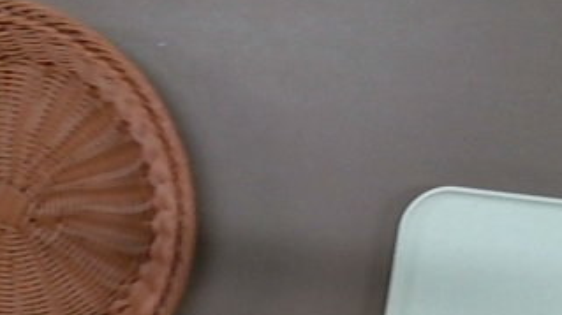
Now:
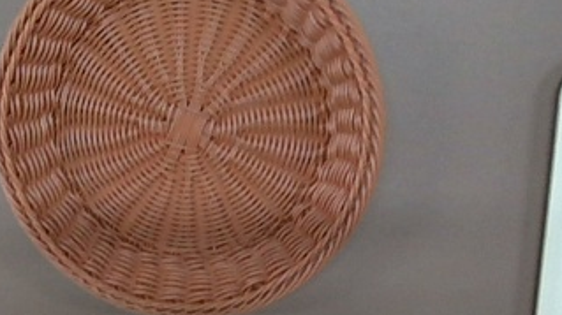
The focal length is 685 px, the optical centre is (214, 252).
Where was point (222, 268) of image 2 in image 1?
out of view
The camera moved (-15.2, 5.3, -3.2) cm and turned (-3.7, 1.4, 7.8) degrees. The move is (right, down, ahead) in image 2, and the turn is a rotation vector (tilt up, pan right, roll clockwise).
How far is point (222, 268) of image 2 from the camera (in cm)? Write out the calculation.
Match in image 1: out of view, so can't triangulate
Depth ≈ 56.3 cm
